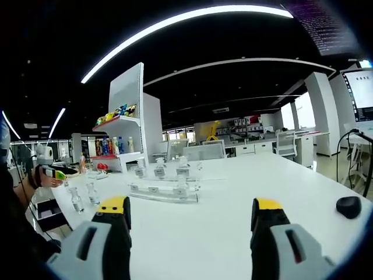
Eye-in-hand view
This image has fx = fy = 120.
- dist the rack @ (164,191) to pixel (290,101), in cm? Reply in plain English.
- About 692 cm apart.
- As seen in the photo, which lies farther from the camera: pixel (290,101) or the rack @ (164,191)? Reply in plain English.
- Pixel (290,101), by depth.
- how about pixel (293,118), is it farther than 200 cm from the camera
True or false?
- True.
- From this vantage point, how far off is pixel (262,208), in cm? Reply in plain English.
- Somewhere near 8 cm.
